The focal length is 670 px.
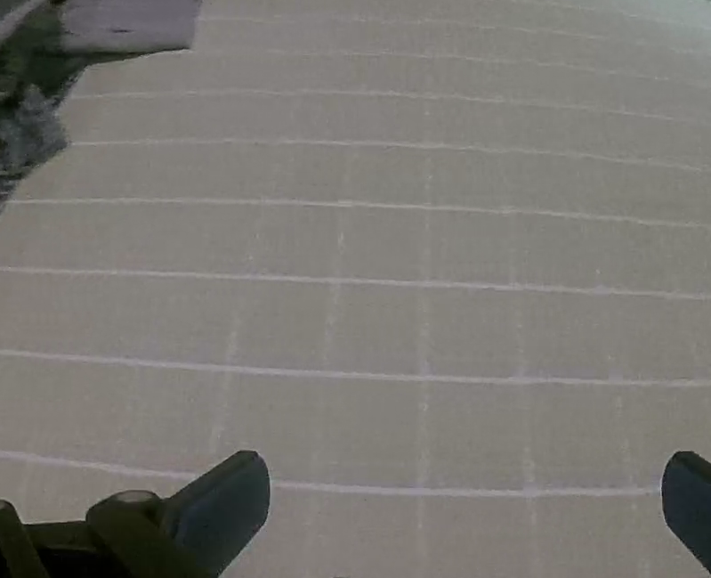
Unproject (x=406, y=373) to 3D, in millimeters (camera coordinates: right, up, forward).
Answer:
(20, -34, 260)

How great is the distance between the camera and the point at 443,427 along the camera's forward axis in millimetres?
244

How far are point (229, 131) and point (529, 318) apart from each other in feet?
0.65

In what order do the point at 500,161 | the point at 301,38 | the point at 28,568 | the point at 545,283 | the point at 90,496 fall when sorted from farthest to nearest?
the point at 301,38
the point at 500,161
the point at 545,283
the point at 90,496
the point at 28,568

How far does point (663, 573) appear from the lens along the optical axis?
20.0 centimetres

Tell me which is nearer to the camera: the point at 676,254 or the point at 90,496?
the point at 90,496

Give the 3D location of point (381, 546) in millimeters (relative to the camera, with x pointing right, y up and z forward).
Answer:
(7, -89, 216)

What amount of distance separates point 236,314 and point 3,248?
0.14 metres

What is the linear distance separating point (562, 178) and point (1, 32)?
33.8 centimetres

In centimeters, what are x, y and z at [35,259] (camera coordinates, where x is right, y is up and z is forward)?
(-16.5, 1.4, 30.6)

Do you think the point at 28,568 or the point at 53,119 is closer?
the point at 28,568

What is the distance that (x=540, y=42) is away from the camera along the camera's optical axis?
419mm

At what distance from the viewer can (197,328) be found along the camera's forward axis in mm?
277

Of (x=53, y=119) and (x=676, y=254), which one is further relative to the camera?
(x=53, y=119)

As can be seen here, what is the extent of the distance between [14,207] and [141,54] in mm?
153

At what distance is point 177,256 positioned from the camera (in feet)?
0.99

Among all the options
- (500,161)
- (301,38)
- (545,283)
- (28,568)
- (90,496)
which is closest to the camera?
(28,568)

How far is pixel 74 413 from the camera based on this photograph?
252 mm

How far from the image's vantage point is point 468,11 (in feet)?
1.47

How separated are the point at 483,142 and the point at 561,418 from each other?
16.8cm

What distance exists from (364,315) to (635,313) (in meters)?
0.12

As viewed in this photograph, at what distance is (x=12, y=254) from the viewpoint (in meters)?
0.31

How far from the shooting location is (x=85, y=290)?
0.956ft
